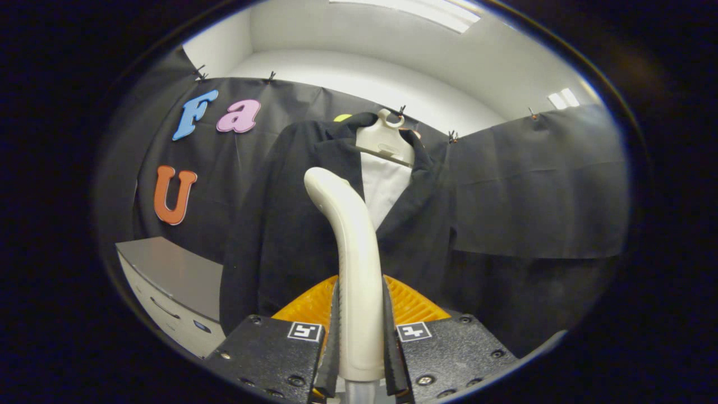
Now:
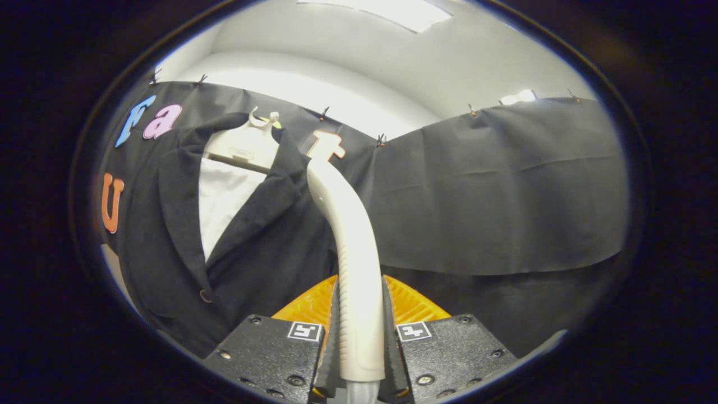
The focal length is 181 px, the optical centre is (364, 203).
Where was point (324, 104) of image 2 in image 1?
[400, 102]
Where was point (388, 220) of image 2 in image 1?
[466, 210]
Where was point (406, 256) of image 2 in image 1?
[481, 242]
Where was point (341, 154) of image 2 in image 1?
hidden
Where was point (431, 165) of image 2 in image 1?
[503, 162]
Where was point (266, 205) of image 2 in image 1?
[421, 191]
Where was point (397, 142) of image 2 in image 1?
[470, 140]
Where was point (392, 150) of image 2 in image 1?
[465, 147]
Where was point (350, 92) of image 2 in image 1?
[415, 90]
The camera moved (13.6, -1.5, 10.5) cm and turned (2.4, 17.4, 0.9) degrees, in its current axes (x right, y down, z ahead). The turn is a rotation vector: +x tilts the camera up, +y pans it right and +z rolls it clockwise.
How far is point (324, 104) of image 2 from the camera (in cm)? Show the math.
Same point in image 1: (400, 102)
Lens distortion: too large to triangulate
Depth by eye ~ 94.6 cm
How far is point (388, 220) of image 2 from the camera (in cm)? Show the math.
Same point in image 1: (466, 210)
Lens distortion: too large to triangulate
Depth by eye ~ 77.3 cm
